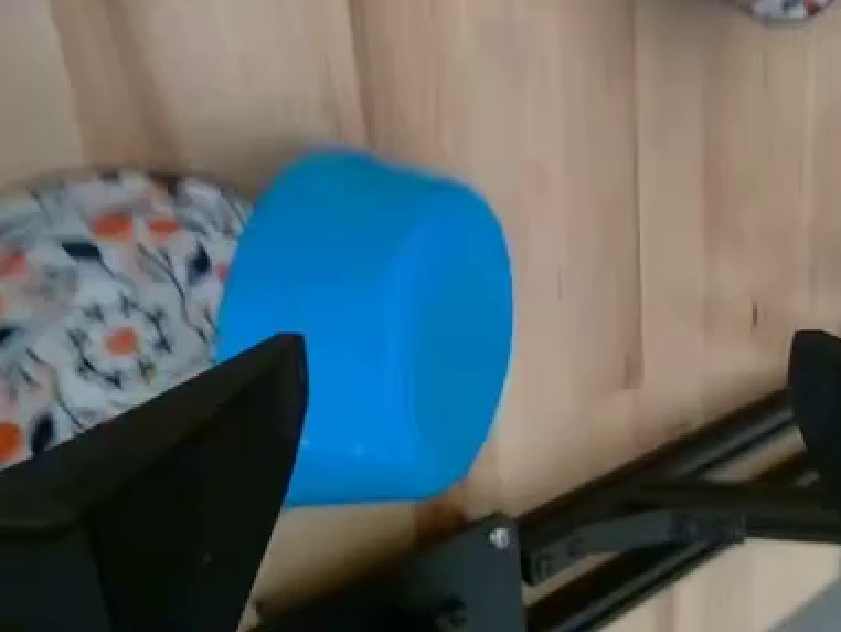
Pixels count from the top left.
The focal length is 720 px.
Prompt: Determine if the plain blue mini bowl at (369, 268) is positioned left of the end effector. Return a boolean.
Response: True

Prompt: How far is the white floral-patterned mini bowl at (40, 323) displaced sideways from the gripper fingers in millimetres?
Response: 146 left

Prompt: How much more forward travel do the fingers need to be level with the white floral-patterned mini bowl at (40, 323) in millimetres?
Response: 95

